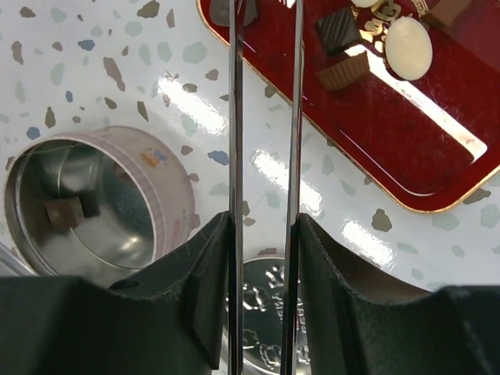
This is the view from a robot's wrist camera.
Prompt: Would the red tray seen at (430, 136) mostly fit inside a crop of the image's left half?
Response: no

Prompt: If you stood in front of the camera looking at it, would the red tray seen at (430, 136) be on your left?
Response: yes

